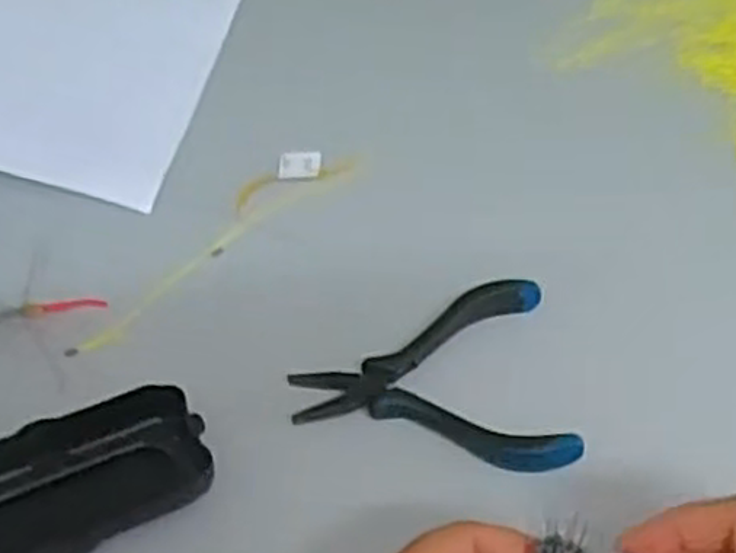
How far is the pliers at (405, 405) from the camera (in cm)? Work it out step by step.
Edges: (287, 377), (582, 455)
Physical span across the view ~ 12.7 cm
Apparent span = sqrt((582 - 287)**2 + (455 - 377)**2) = 305 px
Focal length ~ 1000 px
Depth = focal length * physical span / apparent span = 1000 * 12.7 / 305 = 41.6 cm
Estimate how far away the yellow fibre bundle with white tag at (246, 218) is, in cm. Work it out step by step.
Edges: (65, 355), (347, 159)
Physical span across the view ~ 16.0 cm
Apparent span = sqrt((347 - 65)**2 + (355 - 159)**2) = 343 px
Depth = focal length * physical span / apparent span = 1000 * 16.0 / 343 = 46.6 cm
